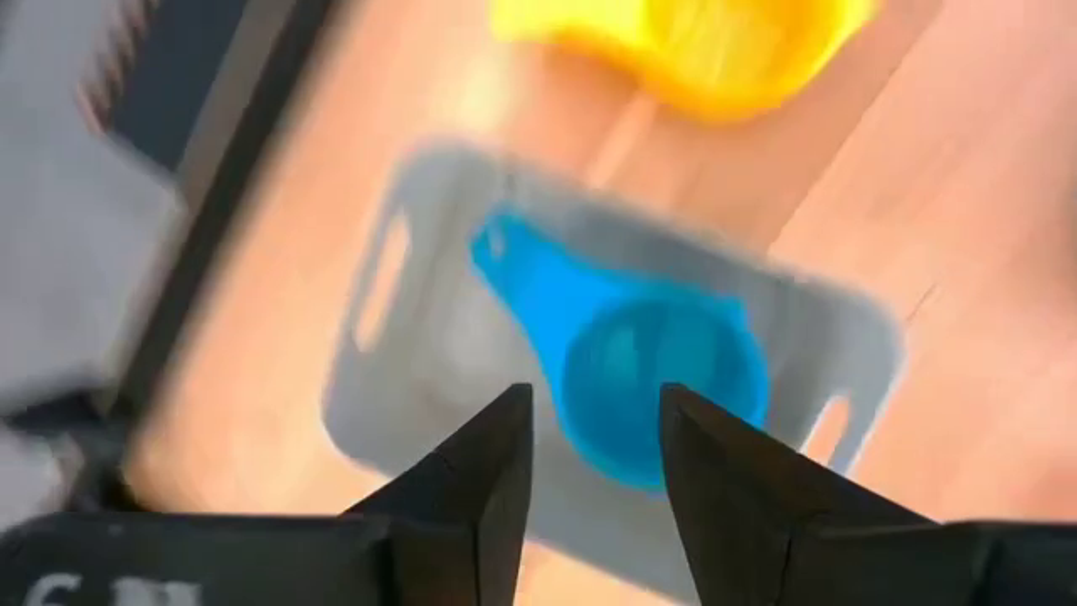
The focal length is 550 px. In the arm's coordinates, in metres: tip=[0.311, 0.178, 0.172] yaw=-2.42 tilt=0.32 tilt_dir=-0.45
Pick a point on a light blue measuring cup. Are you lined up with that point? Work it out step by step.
Light blue measuring cup: at (630, 334)
Going straight down, the gripper lands at: (605, 339)
Error right in the picture: about 0.011 m
Error up in the picture: about 0.001 m
Picture right, in the arm's axes = (cos(yaw), sin(yaw)) = (cos(-2.42), sin(-2.42)) = (-0.751, -0.661)
Picture up, in the arm's axes = (-sin(yaw), cos(yaw)) = (0.661, -0.751)
Move = error right * picture right + error up * picture up = 0.011 * (-0.751, -0.661) + 0.001 * (0.661, -0.751) = (-0.008, -0.008) m
New position = tip + move = (0.311, 0.178) + (-0.008, -0.008) = (0.303, 0.170) m
Distance to move = sqrt((-0.008)^2 + (-0.008)^2) = 0.011 m
Lined up (within 0.02 m)? 0.011 < 0.02, so yes
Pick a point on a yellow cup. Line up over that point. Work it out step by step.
Yellow cup: at (724, 56)
Going straight down, the gripper lands at: (605, 339)
Error right in the picture: about 0.047 m
Error up in the picture: about 0.114 m
Picture right, in the arm's axes = (cos(yaw), sin(yaw)) = (cos(-2.42), sin(-2.42)) = (-0.751, -0.661)
Picture up, in the arm's axes = (-sin(yaw), cos(yaw)) = (0.661, -0.751)
Move = error right * picture right + error up * picture up = 0.047 * (-0.751, -0.661) + 0.114 * (0.661, -0.751) = (0.040, -0.117) m
New position = tip + move = (0.311, 0.178) + (0.040, -0.117) = (0.351, 0.061) m
Distance to move = sqrt(0.040^2 + (-0.117)^2) = 0.124 m
Lined up before moving (within 0.02 m)? 0.124 >= 0.02, so no
